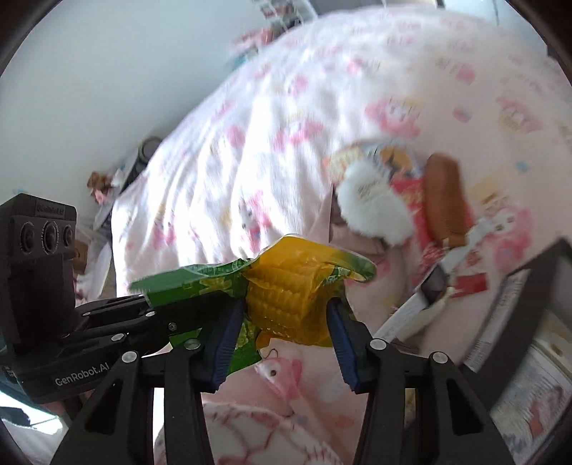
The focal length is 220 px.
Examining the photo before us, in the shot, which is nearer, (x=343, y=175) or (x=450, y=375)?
(x=450, y=375)

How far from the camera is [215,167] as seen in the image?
1.228 feet

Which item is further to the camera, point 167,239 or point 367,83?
point 167,239

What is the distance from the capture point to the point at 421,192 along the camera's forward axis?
0.629 feet

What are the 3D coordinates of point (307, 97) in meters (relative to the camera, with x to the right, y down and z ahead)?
(0.043, -0.266, 0.337)

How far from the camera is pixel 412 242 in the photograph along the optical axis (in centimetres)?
18.7

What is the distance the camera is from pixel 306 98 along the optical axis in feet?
1.103

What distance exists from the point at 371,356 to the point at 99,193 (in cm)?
184.6

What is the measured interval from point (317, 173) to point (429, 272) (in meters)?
0.176

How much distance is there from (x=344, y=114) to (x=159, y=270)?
0.408 metres

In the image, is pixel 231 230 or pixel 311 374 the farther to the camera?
pixel 231 230

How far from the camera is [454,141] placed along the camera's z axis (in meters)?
0.190

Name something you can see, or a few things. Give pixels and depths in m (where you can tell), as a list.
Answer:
- white wall [107, 72]
- white smartwatch [425, 297]: 0.162 m
- dark container [529, 308]
- brown wooden comb [447, 200]: 0.177 m

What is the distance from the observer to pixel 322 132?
0.288 meters

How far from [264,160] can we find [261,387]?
30.8 cm

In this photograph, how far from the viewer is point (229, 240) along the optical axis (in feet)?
0.987

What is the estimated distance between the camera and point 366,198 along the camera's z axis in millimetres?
198

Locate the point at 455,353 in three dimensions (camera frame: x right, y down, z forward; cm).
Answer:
(15.3, 9.7, 13.4)
